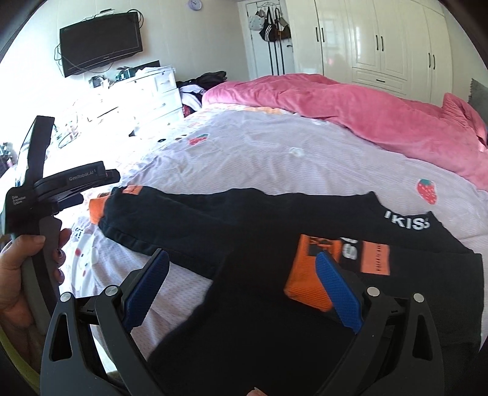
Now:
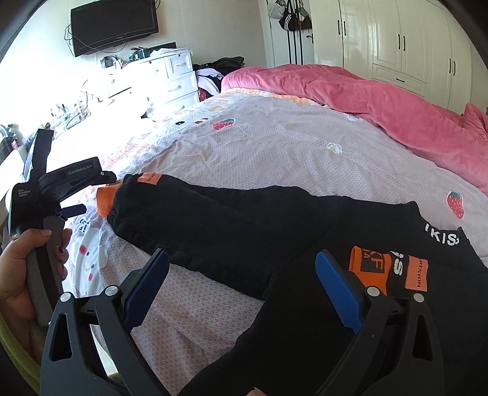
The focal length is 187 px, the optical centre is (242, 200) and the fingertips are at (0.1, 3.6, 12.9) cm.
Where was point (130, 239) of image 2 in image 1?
[116, 239]
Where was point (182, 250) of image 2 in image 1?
[156, 244]
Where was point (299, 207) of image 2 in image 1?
[255, 205]
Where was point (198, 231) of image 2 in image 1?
[168, 229]
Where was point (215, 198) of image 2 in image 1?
[184, 202]
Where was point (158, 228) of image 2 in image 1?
[138, 228]
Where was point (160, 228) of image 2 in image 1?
[139, 229]
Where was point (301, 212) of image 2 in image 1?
[254, 208]
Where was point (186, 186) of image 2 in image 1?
[162, 194]
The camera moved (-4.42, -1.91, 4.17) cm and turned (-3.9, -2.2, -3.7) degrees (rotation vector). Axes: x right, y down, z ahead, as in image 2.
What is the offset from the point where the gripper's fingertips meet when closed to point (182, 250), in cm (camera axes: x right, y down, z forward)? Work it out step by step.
In image 1: (156, 244)
Lens distortion: small
Corrected for the turn = (156, 244) rotated by (3.9, 2.2, 3.7) degrees = (163, 225)
Parallax in y = 225 - 250 = -25 px
Pixels from centre = 225 - 200 = 25 px
Depth = (focal length * move down - pixels from centre * move ahead) / parallax = (187 * (-1.91) - 25 * 4.17) / (-25) = (-357.17 - 104.25) / (-25) = -461.42 / (-25) = 18.5 cm
Right of the camera ~ -6.3 cm
Down from the camera ~ 5.3 cm
From the fingertips = (right, down, depth) - fingertips = (-6.3, 5.3, 18.5) - (0.1, 3.6, 12.9) = (-6.4, 1.7, 5.6) cm
Between the fingers? no
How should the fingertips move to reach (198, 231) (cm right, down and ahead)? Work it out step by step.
In image 1: (168, 229)
Lens distortion: too large to triangulate
Depth ~ 21.2 cm
Right of the camera ~ -5.2 cm
Down from the camera ~ 3.6 cm
From the fingertips = (right, down, depth) - fingertips = (-5.2, 3.6, 21.2) - (0.1, 3.6, 12.9) = (-5.3, 0.0, 8.3) cm
Between the fingers? no
